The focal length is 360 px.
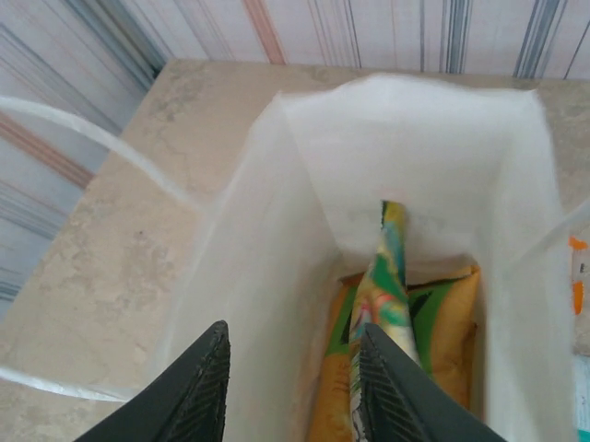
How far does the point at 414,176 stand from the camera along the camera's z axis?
0.221 m

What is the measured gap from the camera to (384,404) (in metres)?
0.073

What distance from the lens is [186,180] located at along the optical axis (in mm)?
540

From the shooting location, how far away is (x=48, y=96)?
58.5 centimetres

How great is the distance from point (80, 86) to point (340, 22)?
45.7cm

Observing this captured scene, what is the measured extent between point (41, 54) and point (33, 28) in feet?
0.120

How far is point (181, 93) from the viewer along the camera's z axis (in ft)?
2.086

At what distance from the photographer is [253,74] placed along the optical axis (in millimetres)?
598

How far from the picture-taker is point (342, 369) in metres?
0.305

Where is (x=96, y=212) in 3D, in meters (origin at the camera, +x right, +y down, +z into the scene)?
(-0.312, -0.010, 0.573)

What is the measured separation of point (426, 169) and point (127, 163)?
20.80 inches

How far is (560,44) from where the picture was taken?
1.280 feet

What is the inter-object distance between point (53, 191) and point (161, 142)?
218 mm

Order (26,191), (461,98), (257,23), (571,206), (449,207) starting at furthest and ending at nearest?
(26,191)
(257,23)
(571,206)
(449,207)
(461,98)

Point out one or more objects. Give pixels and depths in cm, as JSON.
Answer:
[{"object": "yellow-orange foil packet", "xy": [442, 322], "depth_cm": 24.9}, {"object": "green-yellow foil packet", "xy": [392, 267], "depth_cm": 23.0}]

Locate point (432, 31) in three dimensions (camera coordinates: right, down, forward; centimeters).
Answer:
(16.9, -22.6, 43.5)

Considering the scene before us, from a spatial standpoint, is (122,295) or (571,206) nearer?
(571,206)
